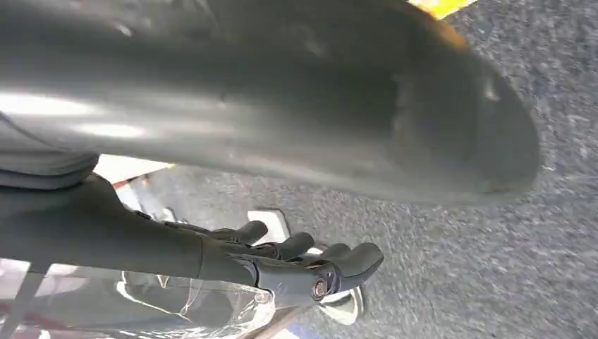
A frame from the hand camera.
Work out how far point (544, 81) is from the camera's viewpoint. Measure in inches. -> 20.6 inches
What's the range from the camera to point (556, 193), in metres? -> 0.569 metres
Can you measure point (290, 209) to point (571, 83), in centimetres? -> 98.8 centimetres
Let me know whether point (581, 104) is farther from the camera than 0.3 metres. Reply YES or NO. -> YES
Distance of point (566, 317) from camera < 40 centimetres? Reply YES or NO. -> NO
